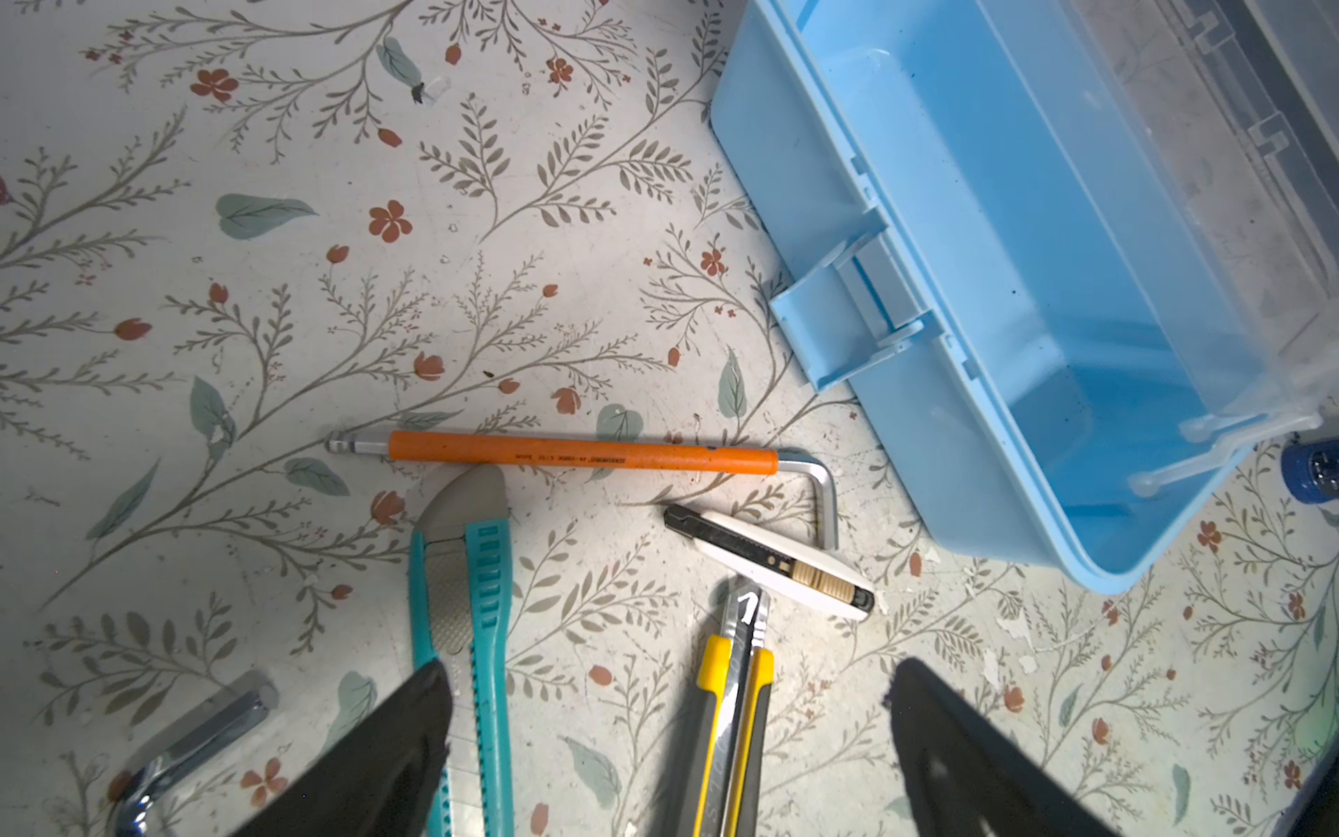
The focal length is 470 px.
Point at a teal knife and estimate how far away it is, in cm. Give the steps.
Position in the image: (462, 533)
Edge pixels: (414, 651), (504, 651)
Size in pixels = 504 - 414 = 90 px
Actual size ≈ 3.0 cm
Depth = focal length · actual size / size in pixels = 470 · 3.0 / 90 = 15.7 cm
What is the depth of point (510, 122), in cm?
21.7
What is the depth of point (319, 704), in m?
0.163
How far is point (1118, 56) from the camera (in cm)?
34.9
